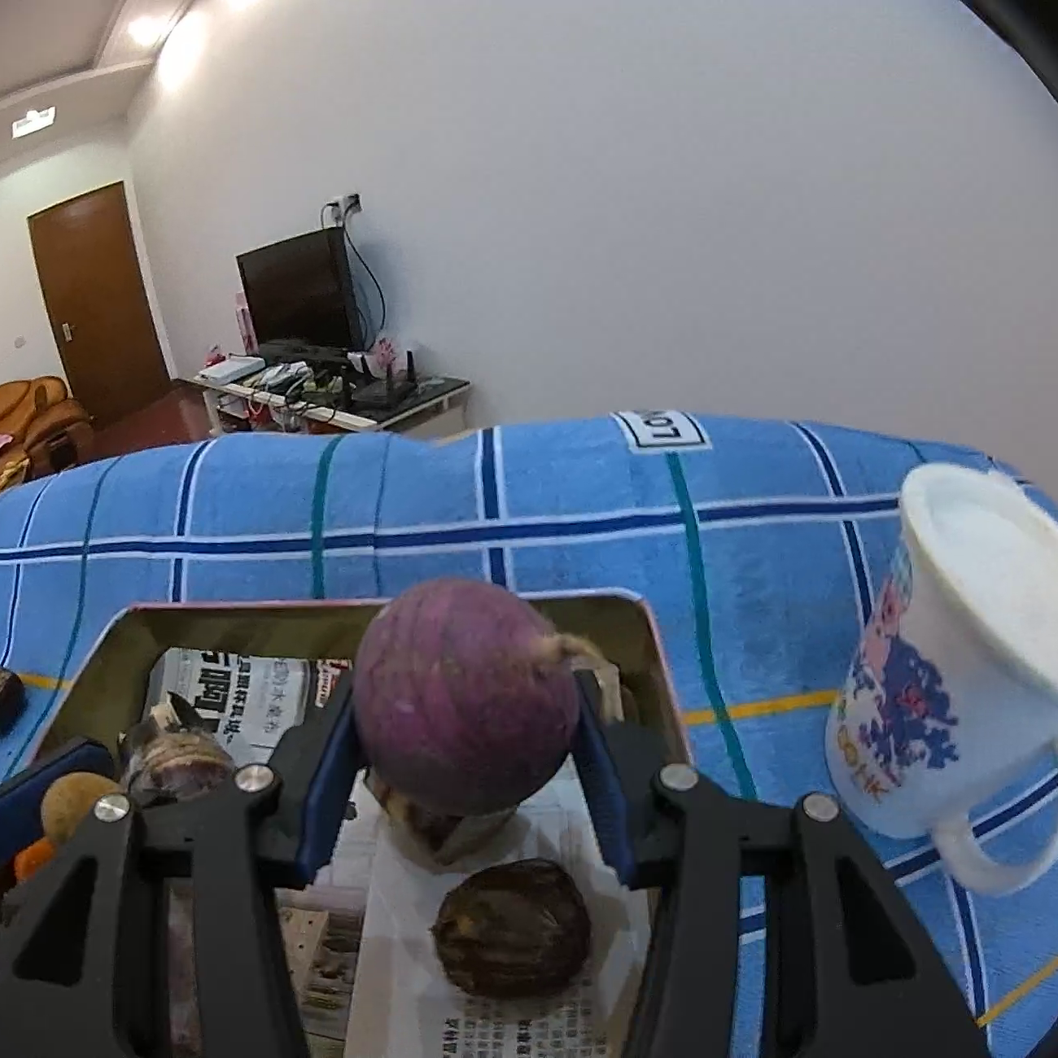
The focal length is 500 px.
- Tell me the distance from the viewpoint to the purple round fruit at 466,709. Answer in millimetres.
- 83 mm
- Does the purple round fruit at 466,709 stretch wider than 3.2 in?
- no
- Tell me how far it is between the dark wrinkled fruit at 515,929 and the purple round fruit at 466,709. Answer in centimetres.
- 6.1 cm
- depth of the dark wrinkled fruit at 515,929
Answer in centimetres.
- 9.2 cm
